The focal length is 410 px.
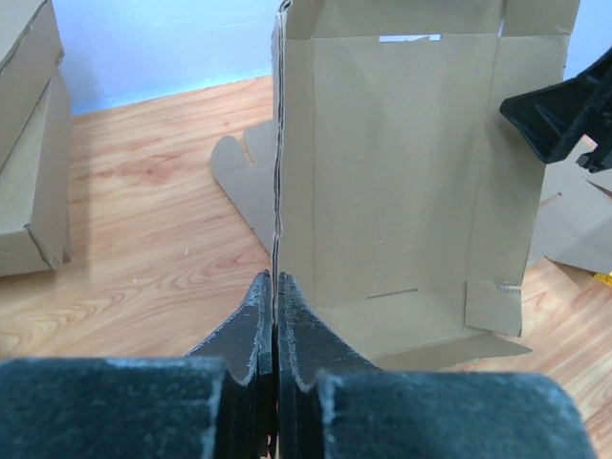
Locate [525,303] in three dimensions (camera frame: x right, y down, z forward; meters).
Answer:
(0.251, 0.085, 0.487)

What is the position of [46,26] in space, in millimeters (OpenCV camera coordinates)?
(-273, -214, 415)

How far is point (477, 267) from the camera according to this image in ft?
1.34

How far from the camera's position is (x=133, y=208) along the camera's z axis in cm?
49.3

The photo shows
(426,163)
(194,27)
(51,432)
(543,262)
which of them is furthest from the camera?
(194,27)

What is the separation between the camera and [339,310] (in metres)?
0.38

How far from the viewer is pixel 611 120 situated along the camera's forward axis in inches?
11.86

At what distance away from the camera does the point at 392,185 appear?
1.168 ft

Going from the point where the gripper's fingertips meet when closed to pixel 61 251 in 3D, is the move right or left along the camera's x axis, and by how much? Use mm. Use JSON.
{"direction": "left", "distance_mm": 218}

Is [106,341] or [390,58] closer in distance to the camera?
[390,58]

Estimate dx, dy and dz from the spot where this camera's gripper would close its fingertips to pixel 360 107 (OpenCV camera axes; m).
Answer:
(0.052, -0.114, 0.177)

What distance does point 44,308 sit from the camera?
1.316 feet

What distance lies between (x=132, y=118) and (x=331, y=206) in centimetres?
40.2

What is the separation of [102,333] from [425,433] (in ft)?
1.41

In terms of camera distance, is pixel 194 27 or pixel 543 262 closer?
pixel 543 262

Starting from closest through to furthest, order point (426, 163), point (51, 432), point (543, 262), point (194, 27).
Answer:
point (51, 432) → point (426, 163) → point (543, 262) → point (194, 27)

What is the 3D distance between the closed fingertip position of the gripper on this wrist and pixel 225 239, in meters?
0.35

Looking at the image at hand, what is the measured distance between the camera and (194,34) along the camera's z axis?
60.1 cm

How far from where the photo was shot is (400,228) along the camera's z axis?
373mm

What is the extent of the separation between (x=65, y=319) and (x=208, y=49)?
0.45 metres

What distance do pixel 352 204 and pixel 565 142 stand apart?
0.542ft

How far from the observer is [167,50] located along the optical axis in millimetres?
599

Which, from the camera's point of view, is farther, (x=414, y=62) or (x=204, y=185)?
(x=204, y=185)

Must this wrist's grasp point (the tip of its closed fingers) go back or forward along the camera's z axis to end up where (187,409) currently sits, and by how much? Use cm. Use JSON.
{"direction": "back", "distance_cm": 11.8}

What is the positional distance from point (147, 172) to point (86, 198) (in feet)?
0.27

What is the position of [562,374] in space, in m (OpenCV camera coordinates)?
(0.264, 0.150, 0.438)

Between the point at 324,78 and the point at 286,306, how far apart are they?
9.53 inches
